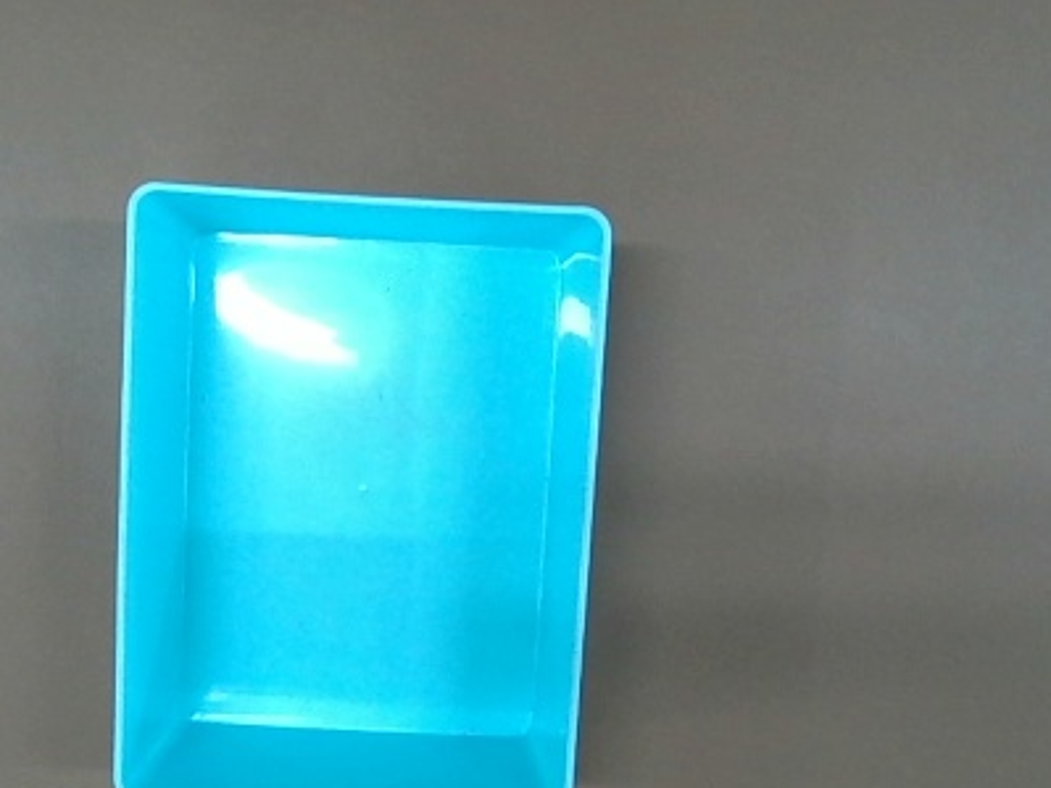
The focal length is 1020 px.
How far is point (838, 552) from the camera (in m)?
0.637
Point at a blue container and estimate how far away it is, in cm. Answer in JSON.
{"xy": [364, 407], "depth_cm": 62.0}
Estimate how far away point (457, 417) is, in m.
0.623
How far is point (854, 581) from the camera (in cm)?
63.9
